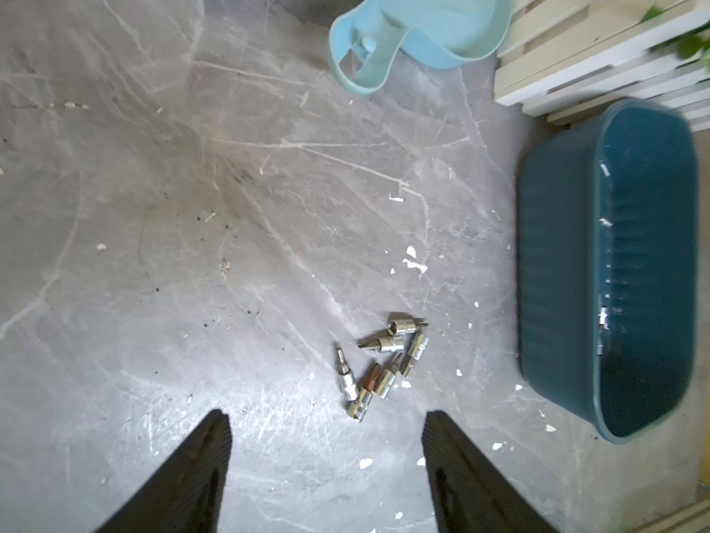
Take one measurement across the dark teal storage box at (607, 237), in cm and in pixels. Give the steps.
Physical span ≈ 22.3 cm
Edge pixels: (607, 109), (607, 439)
Apparent span = 439 - 109 = 330 px
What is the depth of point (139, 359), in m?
0.16
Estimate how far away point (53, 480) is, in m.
0.15
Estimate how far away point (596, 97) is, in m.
0.24
